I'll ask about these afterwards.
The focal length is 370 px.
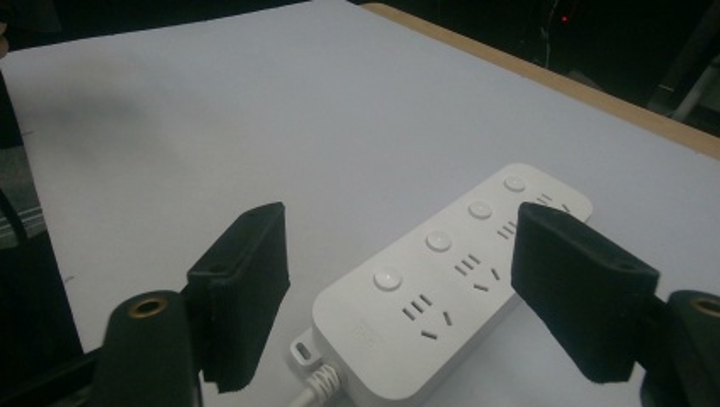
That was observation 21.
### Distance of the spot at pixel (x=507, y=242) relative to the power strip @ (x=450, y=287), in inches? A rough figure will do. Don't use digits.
Two inches.

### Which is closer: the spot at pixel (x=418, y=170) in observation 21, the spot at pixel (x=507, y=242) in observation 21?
The spot at pixel (x=507, y=242) in observation 21.

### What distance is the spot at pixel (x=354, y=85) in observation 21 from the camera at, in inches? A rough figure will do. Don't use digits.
Seventeen inches.

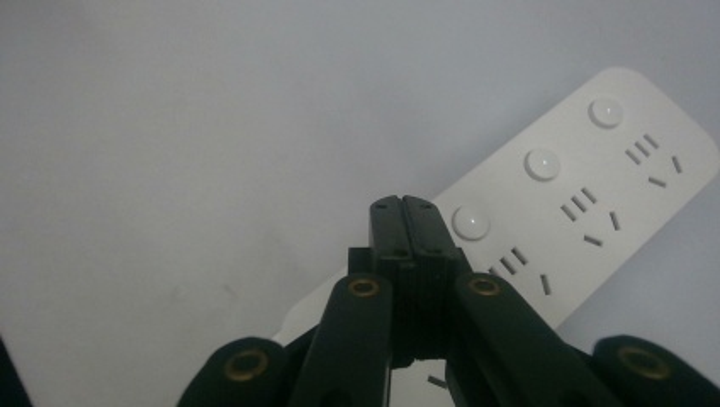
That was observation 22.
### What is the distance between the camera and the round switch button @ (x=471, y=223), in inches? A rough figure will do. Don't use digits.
Six inches.

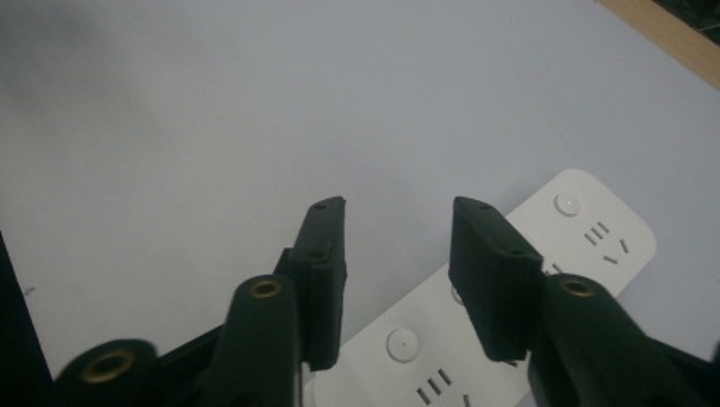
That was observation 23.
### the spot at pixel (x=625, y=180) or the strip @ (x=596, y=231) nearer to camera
The strip @ (x=596, y=231).

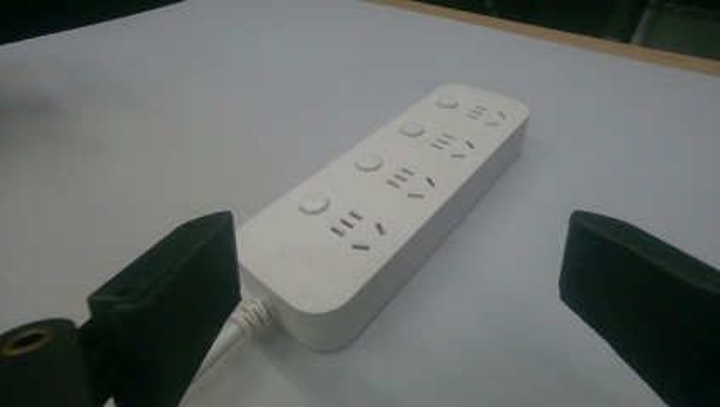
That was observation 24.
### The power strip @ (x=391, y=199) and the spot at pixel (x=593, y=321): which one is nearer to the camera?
The spot at pixel (x=593, y=321).

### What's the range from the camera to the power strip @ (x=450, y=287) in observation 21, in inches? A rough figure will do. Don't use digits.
Eight inches.

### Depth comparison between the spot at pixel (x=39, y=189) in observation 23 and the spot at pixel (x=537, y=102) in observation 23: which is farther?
The spot at pixel (x=537, y=102) in observation 23.

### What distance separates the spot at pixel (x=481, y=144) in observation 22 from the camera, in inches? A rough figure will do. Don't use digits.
Eight inches.

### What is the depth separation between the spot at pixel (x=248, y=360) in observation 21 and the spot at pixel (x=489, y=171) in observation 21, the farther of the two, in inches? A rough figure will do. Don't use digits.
Ten inches.

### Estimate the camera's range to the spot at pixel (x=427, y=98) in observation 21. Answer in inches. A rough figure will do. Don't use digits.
Seventeen inches.

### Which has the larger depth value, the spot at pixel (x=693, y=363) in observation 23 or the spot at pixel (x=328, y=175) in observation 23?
The spot at pixel (x=328, y=175) in observation 23.

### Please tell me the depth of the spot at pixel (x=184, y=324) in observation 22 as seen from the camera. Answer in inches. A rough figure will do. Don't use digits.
Six inches.

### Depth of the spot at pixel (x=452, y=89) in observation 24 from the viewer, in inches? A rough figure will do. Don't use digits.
Eleven inches.

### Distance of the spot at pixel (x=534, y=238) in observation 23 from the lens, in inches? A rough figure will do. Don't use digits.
Eight inches.

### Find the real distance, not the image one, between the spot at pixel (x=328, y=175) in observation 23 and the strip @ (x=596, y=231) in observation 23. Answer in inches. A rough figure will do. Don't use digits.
Six inches.

